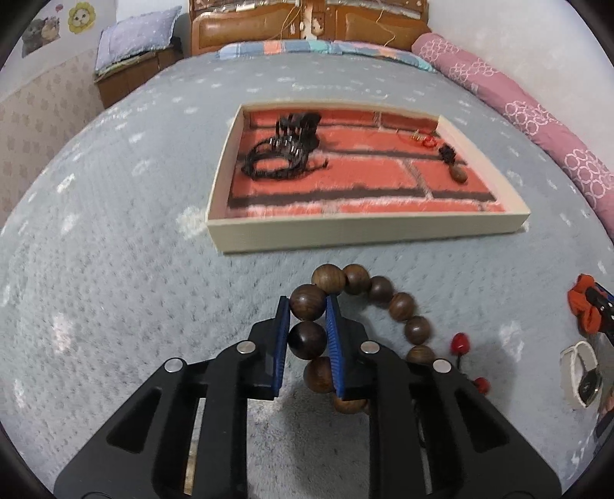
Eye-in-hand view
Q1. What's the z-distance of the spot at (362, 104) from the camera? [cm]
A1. approx. 30.9 centimeters

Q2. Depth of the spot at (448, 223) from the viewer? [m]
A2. approx. 0.173 meters

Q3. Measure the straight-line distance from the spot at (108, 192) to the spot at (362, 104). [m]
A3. approx. 0.381 meters

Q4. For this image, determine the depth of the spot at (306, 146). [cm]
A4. approx. 25.8 centimeters

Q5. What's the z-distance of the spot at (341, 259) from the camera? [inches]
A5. approx. 6.9 inches

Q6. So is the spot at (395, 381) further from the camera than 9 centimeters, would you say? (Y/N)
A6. N

